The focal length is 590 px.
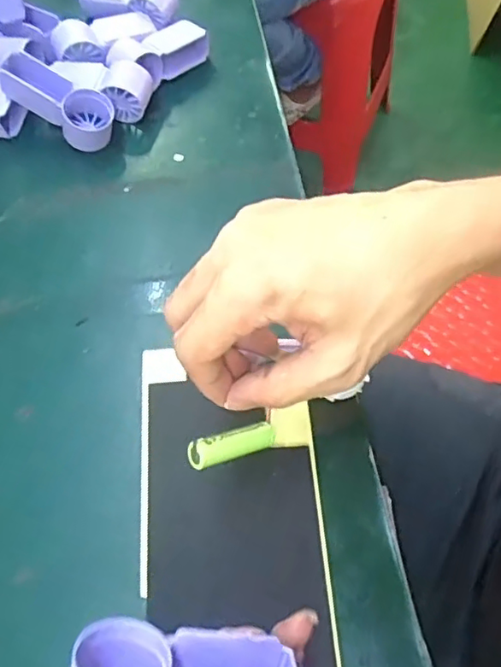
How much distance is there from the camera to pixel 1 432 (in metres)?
0.382

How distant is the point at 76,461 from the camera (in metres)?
0.381

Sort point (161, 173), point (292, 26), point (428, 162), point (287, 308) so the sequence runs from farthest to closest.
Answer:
1. point (428, 162)
2. point (292, 26)
3. point (161, 173)
4. point (287, 308)

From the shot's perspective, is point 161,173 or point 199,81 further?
point 199,81

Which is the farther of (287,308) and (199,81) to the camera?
(199,81)

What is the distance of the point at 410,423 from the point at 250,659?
34.1 centimetres

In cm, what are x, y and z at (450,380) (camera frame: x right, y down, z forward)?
(19.4, 4.6, 57.1)

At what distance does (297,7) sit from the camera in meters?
1.048

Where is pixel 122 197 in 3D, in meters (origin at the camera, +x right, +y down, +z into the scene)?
(-0.102, -0.108, 0.466)

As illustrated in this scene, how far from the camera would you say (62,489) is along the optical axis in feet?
1.221

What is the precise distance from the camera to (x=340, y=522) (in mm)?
351

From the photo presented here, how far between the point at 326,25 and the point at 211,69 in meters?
0.703

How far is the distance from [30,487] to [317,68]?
3.660 feet

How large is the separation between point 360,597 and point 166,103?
42.9 cm

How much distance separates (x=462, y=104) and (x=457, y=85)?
0.132 m

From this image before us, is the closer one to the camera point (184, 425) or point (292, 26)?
point (184, 425)

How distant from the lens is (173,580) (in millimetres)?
323

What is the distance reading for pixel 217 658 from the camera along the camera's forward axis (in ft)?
0.825

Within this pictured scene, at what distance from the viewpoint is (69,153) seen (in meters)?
0.489

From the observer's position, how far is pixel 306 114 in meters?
1.398

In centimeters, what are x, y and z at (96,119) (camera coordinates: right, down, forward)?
(-13.2, -18.3, 50.0)

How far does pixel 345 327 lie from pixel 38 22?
471 mm

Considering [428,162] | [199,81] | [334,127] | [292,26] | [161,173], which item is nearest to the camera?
[161,173]
